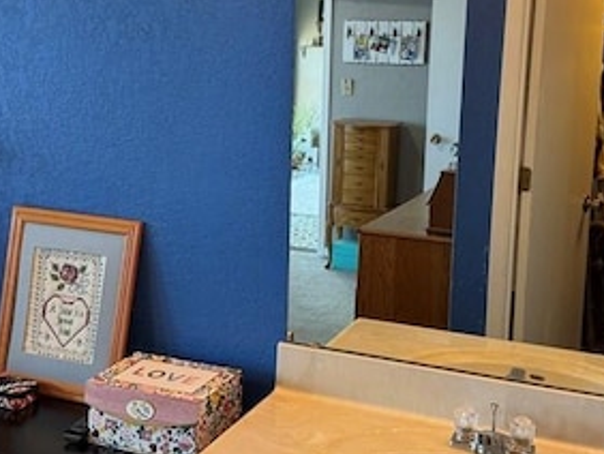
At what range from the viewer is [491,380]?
180 cm

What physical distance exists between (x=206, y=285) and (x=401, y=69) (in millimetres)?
637

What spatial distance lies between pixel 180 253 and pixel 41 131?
44 centimetres

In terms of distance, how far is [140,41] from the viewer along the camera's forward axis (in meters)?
2.00

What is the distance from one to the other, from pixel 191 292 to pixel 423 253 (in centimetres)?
53

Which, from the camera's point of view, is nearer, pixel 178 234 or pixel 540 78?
pixel 540 78

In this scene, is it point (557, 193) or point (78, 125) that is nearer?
point (557, 193)

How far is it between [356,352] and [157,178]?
572 mm

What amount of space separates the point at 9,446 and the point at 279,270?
640 millimetres

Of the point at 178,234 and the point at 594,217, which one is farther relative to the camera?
the point at 178,234

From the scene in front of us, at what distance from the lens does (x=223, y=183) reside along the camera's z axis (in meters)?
1.98

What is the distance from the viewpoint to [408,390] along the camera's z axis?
186cm

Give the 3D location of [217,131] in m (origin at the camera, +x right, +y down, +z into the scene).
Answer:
(-0.18, -0.20, 1.96)

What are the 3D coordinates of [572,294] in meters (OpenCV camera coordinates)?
(0.49, 0.12, 1.73)

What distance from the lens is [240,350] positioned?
2033 mm

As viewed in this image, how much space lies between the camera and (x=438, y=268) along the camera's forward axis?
1.82 m

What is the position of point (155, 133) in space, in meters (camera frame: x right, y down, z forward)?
(-0.32, -0.20, 2.02)

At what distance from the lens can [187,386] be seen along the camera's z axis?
183cm

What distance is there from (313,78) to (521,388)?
71 centimetres

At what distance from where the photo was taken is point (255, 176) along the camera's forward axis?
1.95m

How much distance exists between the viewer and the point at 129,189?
208 cm
